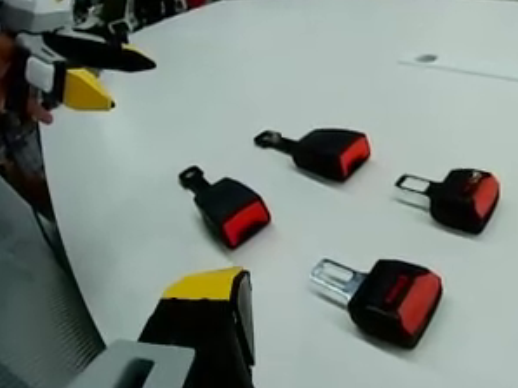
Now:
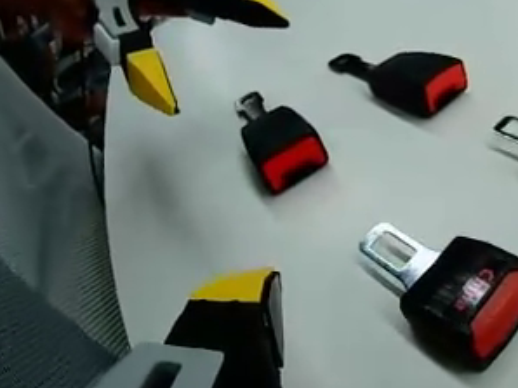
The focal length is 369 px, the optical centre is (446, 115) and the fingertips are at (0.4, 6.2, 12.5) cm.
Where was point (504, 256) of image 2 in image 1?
[414, 267]
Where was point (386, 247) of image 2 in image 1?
[329, 276]
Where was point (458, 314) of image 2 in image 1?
[389, 306]
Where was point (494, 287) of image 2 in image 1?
[410, 286]
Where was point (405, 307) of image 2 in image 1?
[351, 310]
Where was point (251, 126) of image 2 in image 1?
[201, 195]
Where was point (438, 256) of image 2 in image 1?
[368, 274]
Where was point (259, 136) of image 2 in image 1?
[212, 203]
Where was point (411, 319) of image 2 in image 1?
[355, 318]
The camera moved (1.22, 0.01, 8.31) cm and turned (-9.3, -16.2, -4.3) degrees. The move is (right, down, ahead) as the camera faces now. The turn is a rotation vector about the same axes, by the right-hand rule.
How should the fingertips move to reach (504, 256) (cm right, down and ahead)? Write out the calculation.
Same point in image 1: (414, 267)
Lens distortion: too large to triangulate
Depth ≈ 14.9 cm
Right of the camera ≈ 2.5 cm
Down from the camera ≈ 6.0 cm
From the fingertips = (right, down, depth) − fingertips = (2.5, 6.0, 14.9) − (0.4, 6.2, 12.5) = (2.1, -0.2, 2.4) cm
Between the fingers? no
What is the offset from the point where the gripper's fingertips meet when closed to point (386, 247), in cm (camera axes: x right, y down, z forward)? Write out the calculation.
Same point in image 1: (329, 276)
Lens distortion: too large to triangulate
Depth ≈ 18.1 cm
Right of the camera ≈ -3.1 cm
Down from the camera ≈ 6.8 cm
From the fingertips = (right, down, depth) − fingertips = (-3.1, 6.8, 18.1) − (0.4, 6.2, 12.5) = (-3.5, 0.6, 5.6) cm
Between the fingers? no
